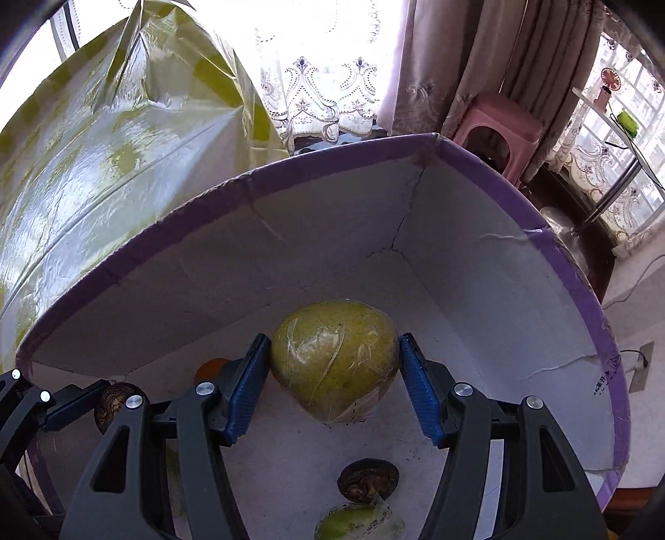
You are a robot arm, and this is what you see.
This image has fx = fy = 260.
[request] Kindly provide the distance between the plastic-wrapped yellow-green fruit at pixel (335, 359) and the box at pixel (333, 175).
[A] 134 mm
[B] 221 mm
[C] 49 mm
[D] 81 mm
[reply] D
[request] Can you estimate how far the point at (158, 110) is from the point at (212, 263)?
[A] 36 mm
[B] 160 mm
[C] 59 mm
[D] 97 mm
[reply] B
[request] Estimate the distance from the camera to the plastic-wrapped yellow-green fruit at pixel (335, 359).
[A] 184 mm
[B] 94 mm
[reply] B
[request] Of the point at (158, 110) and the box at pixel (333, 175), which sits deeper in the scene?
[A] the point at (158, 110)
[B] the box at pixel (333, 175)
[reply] A
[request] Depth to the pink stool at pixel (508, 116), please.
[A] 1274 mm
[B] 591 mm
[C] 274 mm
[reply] B
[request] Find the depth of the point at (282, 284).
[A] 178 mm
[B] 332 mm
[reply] A
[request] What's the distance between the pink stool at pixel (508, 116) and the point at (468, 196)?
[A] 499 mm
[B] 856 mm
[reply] B
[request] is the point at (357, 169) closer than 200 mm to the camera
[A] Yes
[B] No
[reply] A
